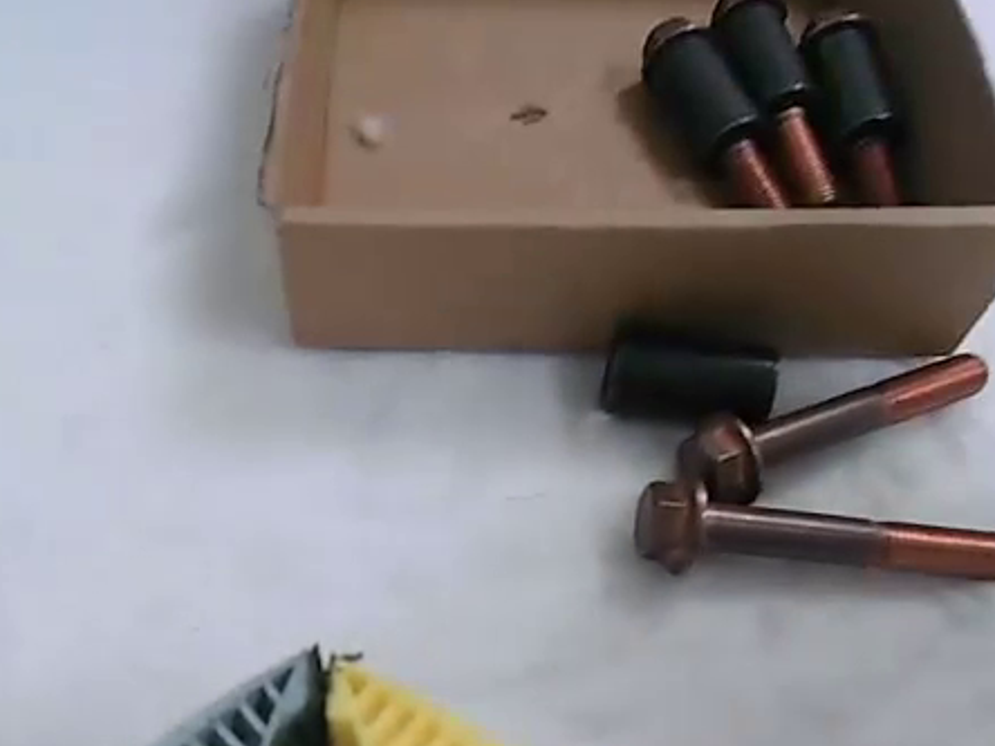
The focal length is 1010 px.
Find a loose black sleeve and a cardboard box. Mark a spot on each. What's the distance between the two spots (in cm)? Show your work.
Loose black sleeve: pixel (686, 379), depth ≈ 28.7 cm
Cardboard box: pixel (648, 285), depth ≈ 28.7 cm
Offset across the image ≈ 2.9 cm
Depth offset = 28.7 − 28.7 = 0.0 cm
Total distance = √(offset across the image² + depth offset²) = √(2.9² + 0.0²) = 2.9 cm
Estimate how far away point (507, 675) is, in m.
0.252
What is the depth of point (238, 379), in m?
0.300
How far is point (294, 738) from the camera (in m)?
0.119
